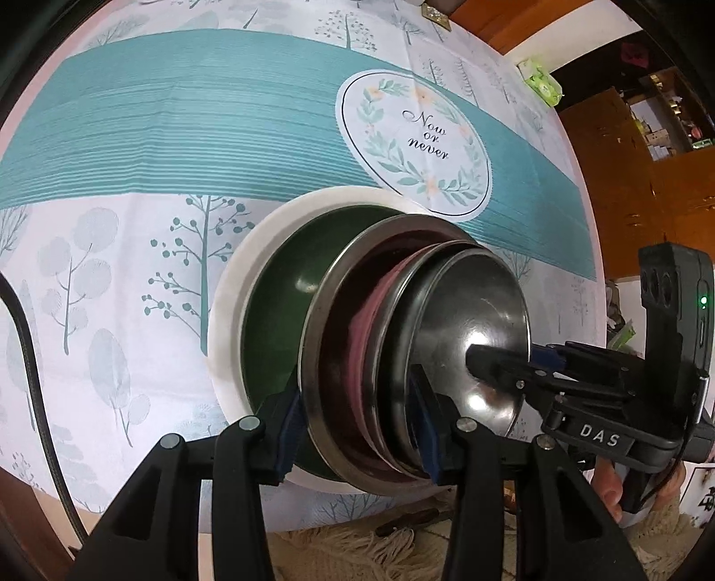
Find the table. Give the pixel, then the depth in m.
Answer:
(134, 313), 0.135 m

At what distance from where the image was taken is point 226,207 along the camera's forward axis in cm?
16.6

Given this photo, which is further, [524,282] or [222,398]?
[524,282]

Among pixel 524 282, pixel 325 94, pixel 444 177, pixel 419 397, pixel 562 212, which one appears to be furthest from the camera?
pixel 562 212

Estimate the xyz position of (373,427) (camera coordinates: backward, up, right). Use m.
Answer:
(-0.100, -0.049, 0.007)

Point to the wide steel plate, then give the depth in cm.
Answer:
(312,340), 10.6 cm

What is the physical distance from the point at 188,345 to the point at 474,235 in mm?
271

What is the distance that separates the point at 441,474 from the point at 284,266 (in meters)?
0.130

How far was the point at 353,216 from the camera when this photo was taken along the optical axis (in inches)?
6.86

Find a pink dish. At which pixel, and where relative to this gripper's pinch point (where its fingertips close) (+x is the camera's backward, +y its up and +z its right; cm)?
(364, 330), offset (2.3, 2.4, 0.4)

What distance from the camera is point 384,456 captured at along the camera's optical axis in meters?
0.103

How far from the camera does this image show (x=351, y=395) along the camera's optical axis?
0.107 metres

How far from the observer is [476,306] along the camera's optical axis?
0.479 ft

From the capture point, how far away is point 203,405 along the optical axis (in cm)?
14.9

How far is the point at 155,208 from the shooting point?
5.66 inches

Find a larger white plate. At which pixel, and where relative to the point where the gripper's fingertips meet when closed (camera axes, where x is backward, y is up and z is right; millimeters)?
(232,303), offset (-14, 34, -69)

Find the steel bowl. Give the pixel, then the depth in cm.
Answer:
(474, 313), 14.7 cm

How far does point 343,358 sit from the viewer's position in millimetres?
111

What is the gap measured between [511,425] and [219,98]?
32.4cm

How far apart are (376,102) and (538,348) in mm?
267

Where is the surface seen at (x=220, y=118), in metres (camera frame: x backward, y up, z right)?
(-0.164, 0.147, -0.108)

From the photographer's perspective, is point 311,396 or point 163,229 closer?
point 311,396

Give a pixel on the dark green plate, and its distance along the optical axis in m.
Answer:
(277, 313), 0.151 m
